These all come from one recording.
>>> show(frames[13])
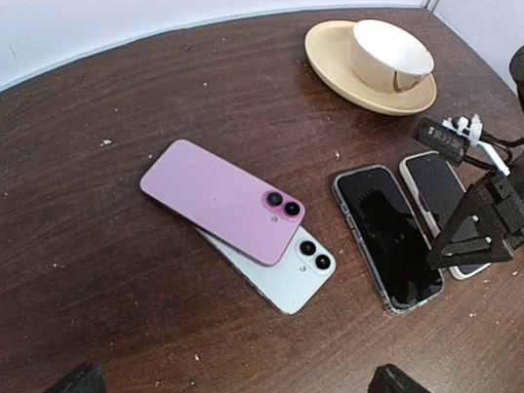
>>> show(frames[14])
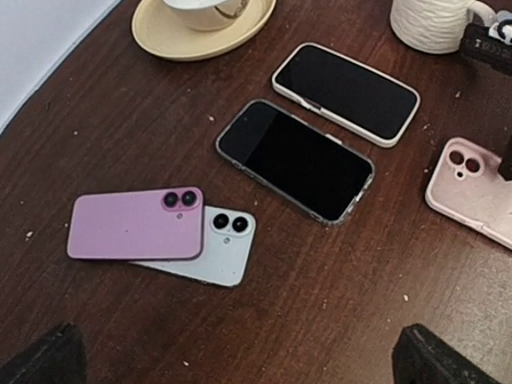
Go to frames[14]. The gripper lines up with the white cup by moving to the right.
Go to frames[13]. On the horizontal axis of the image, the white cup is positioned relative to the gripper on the right.
